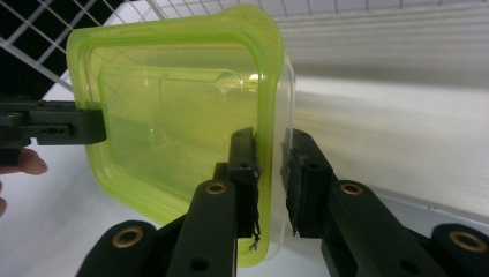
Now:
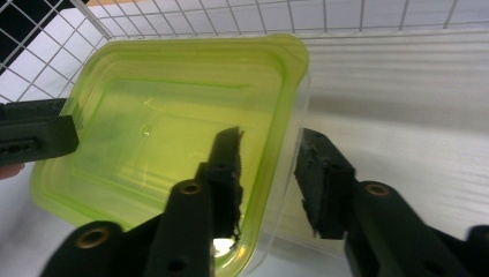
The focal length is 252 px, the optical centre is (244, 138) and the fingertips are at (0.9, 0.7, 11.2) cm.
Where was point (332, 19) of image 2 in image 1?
[342, 2]
